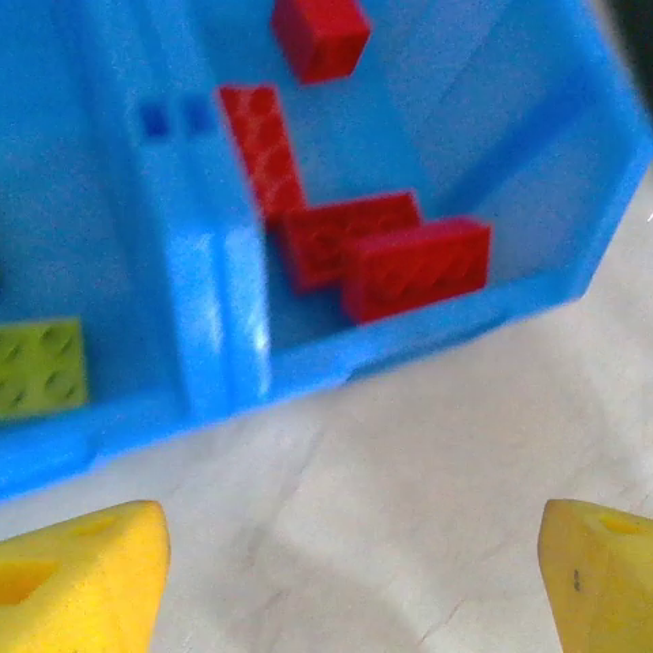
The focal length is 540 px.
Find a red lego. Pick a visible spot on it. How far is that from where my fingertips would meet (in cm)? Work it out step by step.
Where the fingertips would meet: at (353, 530), depth ≈ 9.3 cm
Red lego: at (321, 34), depth ≈ 24.7 cm
Ahead = object depth - fingertip depth = 24.7 - 9.3 = 15.4 cm
Right of the fingertips ≈ -1.3 cm
Down from the fingertips ≈ -17.2 cm
Distance = sqrt(ahead^2 + right^2 + down^2) = sqrt(15.4^2 + (-1.3)^2 + (-17.2)^2) = 23.1 cm
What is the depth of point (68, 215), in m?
0.215
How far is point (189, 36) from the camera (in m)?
0.132
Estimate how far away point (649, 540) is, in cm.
7.3
